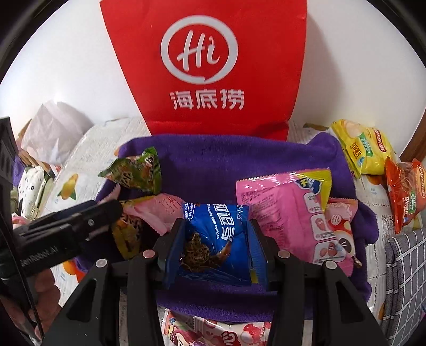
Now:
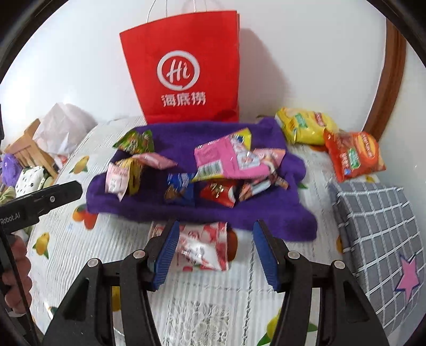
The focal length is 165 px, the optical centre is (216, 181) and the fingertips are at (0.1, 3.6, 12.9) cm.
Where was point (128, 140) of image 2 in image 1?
[118, 170]
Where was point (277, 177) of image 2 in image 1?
[355, 257]
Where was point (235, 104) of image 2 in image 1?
[289, 114]
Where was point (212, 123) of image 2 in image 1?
[253, 140]
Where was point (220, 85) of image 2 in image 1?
[269, 80]
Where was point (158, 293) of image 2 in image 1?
out of view
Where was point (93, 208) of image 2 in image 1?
[82, 266]
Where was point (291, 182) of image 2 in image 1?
[363, 255]
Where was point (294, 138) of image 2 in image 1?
[359, 170]
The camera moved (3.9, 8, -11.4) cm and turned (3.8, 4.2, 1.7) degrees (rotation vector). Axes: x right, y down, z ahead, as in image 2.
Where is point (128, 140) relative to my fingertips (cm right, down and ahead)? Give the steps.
Match in image 1: (118, 170)
Lens distortion: too large to triangulate
Depth by eye ≈ 27.3 cm
Right of the camera ≈ -16.7 cm
Down from the camera ≈ -7.7 cm
From the fingertips = (right, down, depth) - fingertips = (-16.7, -7.7, 27.3) - (0.1, 3.6, 12.9) = (-16.8, -11.3, 14.4) cm
Between the fingers? no
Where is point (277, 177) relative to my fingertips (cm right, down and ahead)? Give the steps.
Match in image 1: (355, 257)
Lens distortion: too large to triangulate
Depth by eye ≈ 21.8 cm
Right of the camera ≈ 8.6 cm
Down from the camera ≈ -0.5 cm
From the fingertips = (right, down, depth) - fingertips = (8.6, -0.5, 21.8) - (0.1, 3.6, 12.9) = (8.5, -4.1, 8.9) cm
Between the fingers? no
